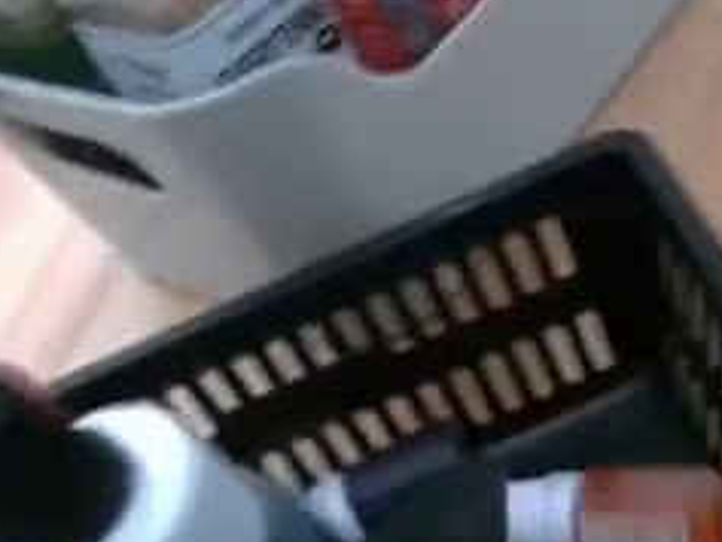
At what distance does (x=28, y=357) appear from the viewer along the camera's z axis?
29.9 cm

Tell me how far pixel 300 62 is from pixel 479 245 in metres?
0.047

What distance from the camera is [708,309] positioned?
0.489ft

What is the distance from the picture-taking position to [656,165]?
163 mm

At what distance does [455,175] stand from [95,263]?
138 mm

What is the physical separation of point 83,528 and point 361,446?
0.110 meters

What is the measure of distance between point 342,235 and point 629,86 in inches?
4.08

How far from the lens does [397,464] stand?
18.8 cm

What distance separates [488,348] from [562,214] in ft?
0.105

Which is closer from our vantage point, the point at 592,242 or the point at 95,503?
the point at 95,503

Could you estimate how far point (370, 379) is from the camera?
19.7cm

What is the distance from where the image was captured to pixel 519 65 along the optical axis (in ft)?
0.764

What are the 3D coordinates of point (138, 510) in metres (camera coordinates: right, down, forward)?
(-0.021, 0.023, 0.100)

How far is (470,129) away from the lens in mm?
225

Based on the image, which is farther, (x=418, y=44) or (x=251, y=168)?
(x=418, y=44)

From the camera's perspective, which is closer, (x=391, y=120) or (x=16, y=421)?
(x=16, y=421)

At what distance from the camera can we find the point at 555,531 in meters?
0.172

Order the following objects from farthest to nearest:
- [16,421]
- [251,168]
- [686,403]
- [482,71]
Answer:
[482,71], [251,168], [686,403], [16,421]

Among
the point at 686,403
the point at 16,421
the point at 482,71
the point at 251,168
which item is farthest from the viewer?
the point at 482,71

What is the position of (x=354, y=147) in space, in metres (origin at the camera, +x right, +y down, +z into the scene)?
(0.000, -0.025, 0.205)

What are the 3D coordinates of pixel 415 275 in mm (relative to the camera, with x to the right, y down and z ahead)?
(11, 1, 186)

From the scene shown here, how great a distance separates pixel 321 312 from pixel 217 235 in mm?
50

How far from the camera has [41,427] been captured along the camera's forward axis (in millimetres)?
98
